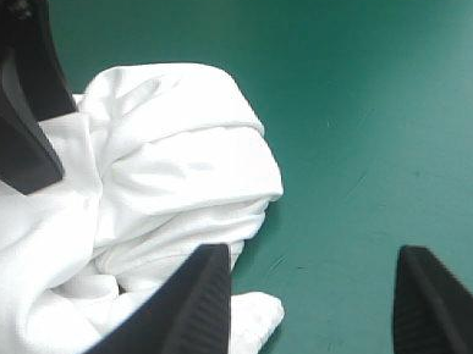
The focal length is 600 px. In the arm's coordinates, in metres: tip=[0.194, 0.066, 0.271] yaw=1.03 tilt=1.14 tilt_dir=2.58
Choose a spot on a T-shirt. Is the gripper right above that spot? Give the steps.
T-shirt: pixel (163, 182)
Going straight down, the gripper lands: below the picture
Gap right in the picture ≈ -0.073 m
Gap up in the picture ≈ 0.147 m
Picture right, in the arm's axes = (cos(yaw), sin(yaw)) = (cos(1.03), sin(1.03)) = (0.515, 0.857)
Picture up, in the arm's axes = (-sin(yaw), cos(yaw)) = (-0.857, 0.515)
Move = gap right × picture right + gap up × picture up = -0.073 × (0.515, 0.857) + 0.147 × (-0.857, 0.515) = (-0.164, 0.013) m
New position = tip + move = (0.194, 0.066) + (-0.164, 0.013) = (0.030, 0.079) m
Length of the move = √((-0.164)² + 0.013²) = 0.165 m
Lined up (within 0.02 m)? 0.165 ≥ 0.02, so no
